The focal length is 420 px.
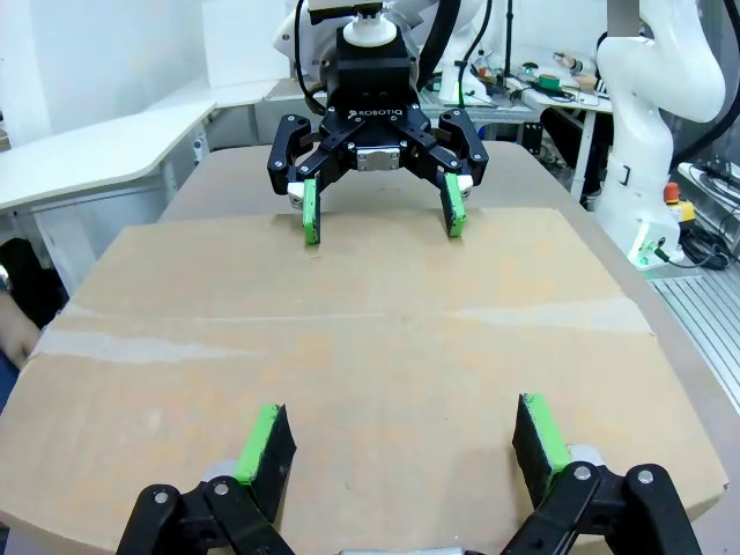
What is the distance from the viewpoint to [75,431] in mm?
148

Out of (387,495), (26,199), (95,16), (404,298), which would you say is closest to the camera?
(387,495)

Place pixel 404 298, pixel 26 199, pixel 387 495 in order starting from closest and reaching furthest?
pixel 387 495 → pixel 404 298 → pixel 26 199

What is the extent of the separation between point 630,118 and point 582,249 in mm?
477

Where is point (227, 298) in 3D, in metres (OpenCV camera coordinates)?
(-0.079, 0.008, 0.224)

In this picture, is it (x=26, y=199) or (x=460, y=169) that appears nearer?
(x=460, y=169)

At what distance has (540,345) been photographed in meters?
0.190

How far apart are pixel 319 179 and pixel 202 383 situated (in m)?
0.158

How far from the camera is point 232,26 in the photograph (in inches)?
60.90

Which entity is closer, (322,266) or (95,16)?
(322,266)

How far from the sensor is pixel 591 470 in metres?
0.096

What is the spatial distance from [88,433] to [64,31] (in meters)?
1.777

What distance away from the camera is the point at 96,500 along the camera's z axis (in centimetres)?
12.5

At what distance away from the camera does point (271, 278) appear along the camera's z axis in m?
0.238

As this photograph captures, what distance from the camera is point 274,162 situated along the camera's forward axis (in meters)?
0.271

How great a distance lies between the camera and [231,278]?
0.785 feet

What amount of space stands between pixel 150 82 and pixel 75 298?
214.5cm

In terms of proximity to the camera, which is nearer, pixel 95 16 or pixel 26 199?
pixel 26 199

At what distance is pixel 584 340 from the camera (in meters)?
0.190

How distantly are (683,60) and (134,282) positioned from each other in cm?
68.6

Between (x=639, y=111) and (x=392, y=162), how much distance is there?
20.73 inches

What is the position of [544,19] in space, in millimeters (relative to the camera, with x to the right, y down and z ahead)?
(1208, -1840, 2337)

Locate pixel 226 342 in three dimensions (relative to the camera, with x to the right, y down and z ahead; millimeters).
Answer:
(-70, 29, 196)
